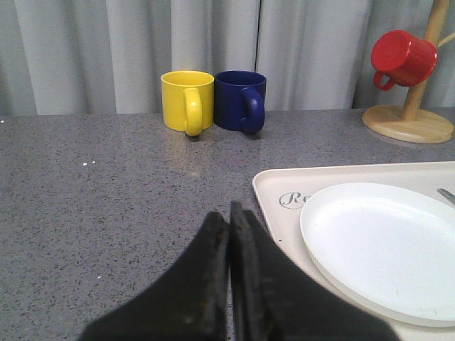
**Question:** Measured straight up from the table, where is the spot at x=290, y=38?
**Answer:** 13.4 cm

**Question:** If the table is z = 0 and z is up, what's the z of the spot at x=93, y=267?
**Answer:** 0.0 cm

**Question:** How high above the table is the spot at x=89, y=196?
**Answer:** 0.0 cm

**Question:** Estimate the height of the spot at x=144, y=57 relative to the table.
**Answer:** 9.9 cm

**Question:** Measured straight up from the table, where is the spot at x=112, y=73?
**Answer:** 6.9 cm

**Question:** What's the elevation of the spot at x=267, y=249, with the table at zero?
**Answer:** 18.3 cm

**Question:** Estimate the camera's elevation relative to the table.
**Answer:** 24.5 cm

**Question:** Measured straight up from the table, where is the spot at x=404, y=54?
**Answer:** 14.0 cm

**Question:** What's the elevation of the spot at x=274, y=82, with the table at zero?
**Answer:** 5.6 cm

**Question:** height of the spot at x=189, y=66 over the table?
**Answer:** 8.6 cm

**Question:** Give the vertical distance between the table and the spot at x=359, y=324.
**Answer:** 19.4 cm

